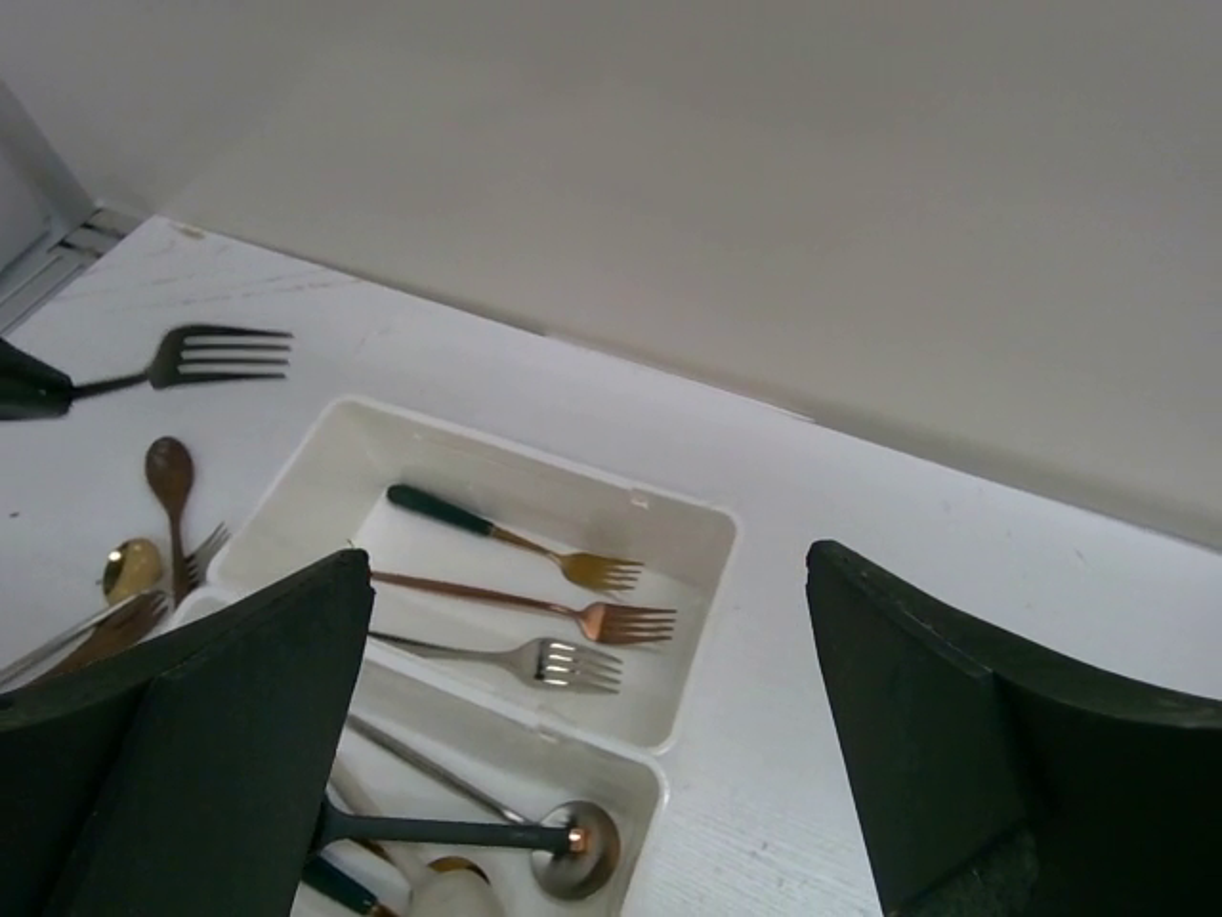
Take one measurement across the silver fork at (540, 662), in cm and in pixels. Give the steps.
Physical size ≈ 13.0 cm
Edge pixels: (409, 650), (618, 670)
Apparent size = √((618 - 409)² + (670 - 650)²) = 210 px
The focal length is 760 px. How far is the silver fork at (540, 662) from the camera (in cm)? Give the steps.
Distance = focal length × physical size / apparent size = 760 × 13.0 / 210 = 47.0 cm
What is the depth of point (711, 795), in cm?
42.0
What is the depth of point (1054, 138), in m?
0.347
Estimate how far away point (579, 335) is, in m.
0.611
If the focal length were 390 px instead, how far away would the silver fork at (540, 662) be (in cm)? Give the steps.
Distance = focal length × physical size / apparent size = 390 × 13.0 / 210 = 24.1 cm
